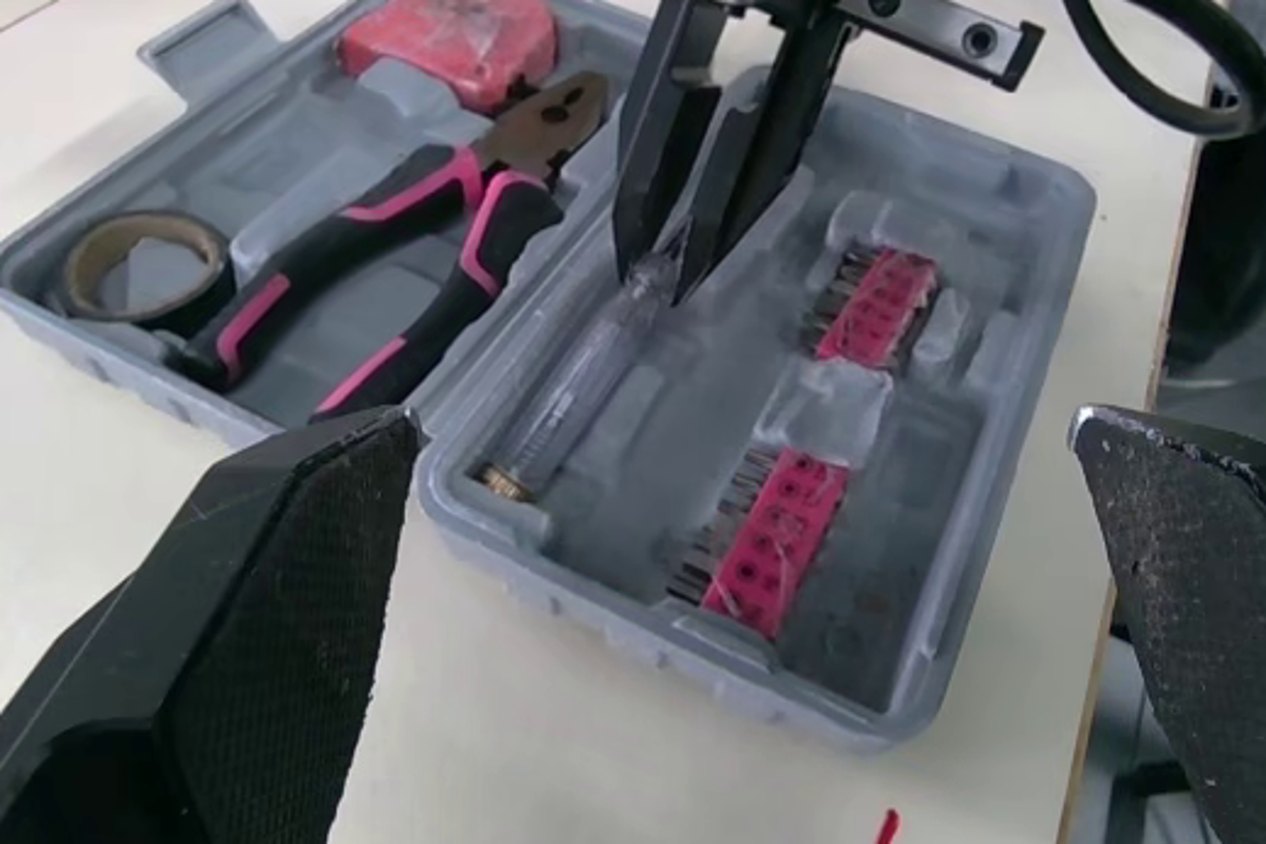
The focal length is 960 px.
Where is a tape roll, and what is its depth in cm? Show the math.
Position in the image: (113, 237)
Edge pixels: (67, 254), (233, 282)
Apparent span = √((233 − 67)² + (282 − 254)²) = 168 px
Physical span ≈ 4.1 cm
Depth = focal length × physical span / apparent span = 960 × 4.1 / 168 = 23.4 cm
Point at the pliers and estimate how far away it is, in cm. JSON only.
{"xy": [498, 176], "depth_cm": 26.9}
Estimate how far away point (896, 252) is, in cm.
26.9
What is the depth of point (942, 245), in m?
0.28
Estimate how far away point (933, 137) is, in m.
0.30
